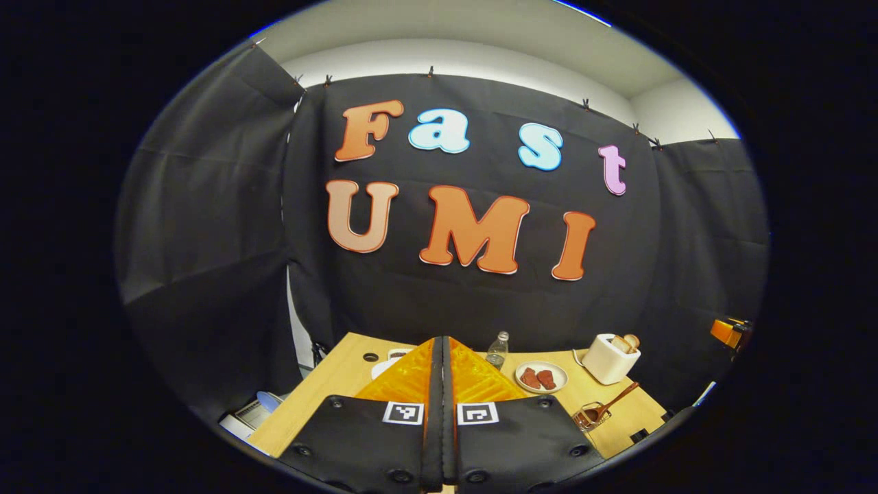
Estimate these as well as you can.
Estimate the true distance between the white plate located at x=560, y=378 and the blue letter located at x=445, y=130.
about 112.5 cm
